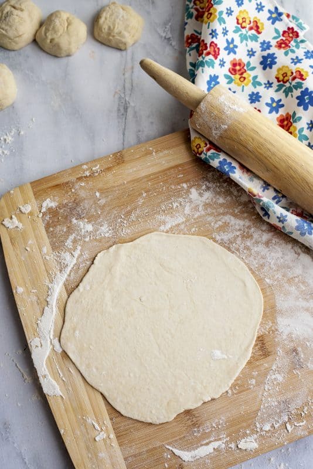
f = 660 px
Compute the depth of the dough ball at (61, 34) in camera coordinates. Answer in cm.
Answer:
approx. 75.9cm
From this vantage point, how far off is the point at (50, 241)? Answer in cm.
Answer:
approx. 74.0cm
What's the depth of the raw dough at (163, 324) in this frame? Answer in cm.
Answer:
approx. 70.7cm
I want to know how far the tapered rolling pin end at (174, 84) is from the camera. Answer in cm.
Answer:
approx. 69.4cm
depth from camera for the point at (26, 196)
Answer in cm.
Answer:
approx. 74.5cm
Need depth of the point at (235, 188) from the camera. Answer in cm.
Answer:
approx. 73.6cm
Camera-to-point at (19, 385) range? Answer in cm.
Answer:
approx. 74.5cm
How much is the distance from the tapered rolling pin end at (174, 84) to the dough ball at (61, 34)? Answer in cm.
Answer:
approx. 16.0cm
